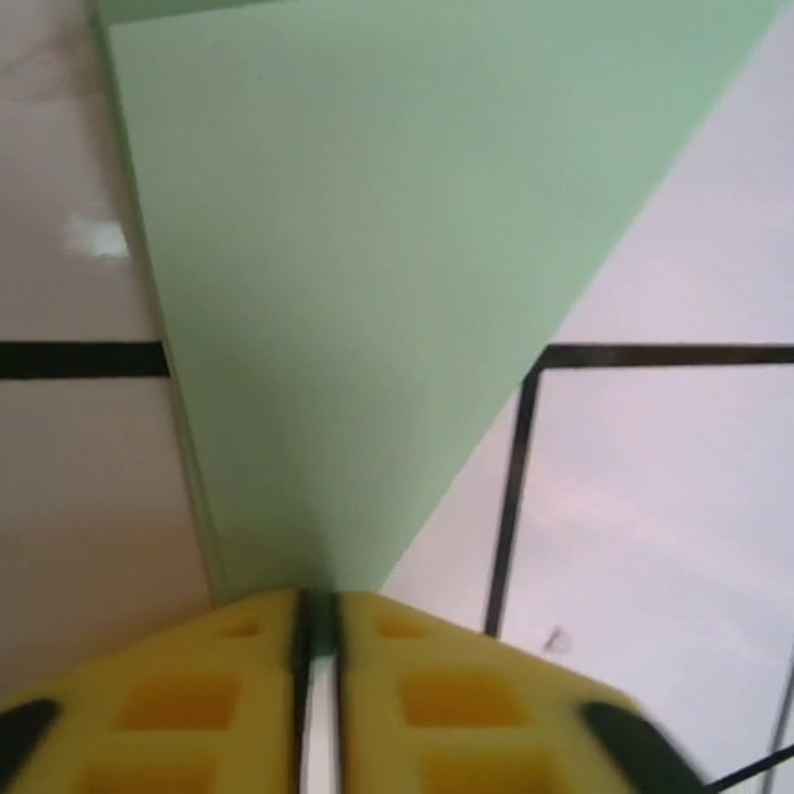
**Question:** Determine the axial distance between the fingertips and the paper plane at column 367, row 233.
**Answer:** Approx. 0.6 inches.

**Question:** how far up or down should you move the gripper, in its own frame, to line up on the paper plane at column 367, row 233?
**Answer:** Up 1.9 inches.

